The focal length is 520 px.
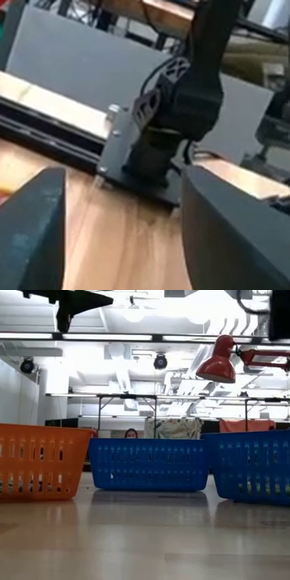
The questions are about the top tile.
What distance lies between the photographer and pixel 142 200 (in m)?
0.690

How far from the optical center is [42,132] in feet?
2.332

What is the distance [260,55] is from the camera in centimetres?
186.8

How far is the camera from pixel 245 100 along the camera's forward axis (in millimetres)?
1732

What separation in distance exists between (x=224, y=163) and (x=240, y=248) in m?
0.789

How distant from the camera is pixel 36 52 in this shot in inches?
65.21

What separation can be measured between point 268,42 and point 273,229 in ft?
6.076

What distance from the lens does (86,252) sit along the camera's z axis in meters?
0.570

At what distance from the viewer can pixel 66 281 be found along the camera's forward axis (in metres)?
0.524

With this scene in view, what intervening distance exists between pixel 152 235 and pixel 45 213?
0.566 metres

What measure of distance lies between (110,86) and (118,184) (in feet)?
3.377

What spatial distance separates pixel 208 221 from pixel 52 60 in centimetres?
162.8

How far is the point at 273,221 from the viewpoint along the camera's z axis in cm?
8.3

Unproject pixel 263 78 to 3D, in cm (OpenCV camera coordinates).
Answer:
(40.2, -23.5, 185.6)

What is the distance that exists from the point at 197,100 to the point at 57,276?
556 millimetres

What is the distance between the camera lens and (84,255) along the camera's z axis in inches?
22.21

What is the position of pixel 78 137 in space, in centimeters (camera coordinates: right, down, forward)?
(-9.6, -1.1, 73.0)

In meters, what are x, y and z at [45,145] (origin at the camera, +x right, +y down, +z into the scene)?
(-0.133, 0.001, 0.688)
